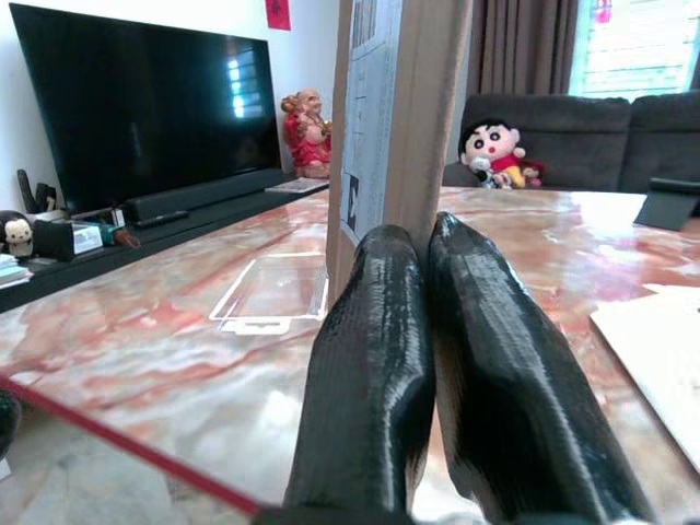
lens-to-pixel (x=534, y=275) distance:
47.5 cm.
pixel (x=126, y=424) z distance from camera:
28.2 cm.
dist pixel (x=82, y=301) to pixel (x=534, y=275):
49.2 cm.
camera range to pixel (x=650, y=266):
48.3 cm.
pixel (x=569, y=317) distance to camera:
38.2 cm.
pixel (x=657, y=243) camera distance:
55.7 cm.
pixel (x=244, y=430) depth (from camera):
27.1 cm.
